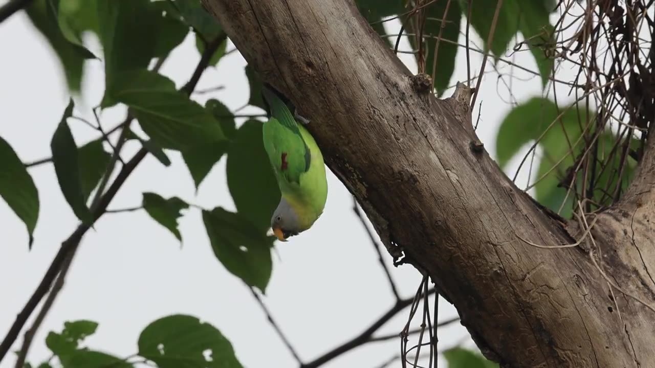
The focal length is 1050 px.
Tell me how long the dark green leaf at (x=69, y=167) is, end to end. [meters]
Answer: 0.15 m
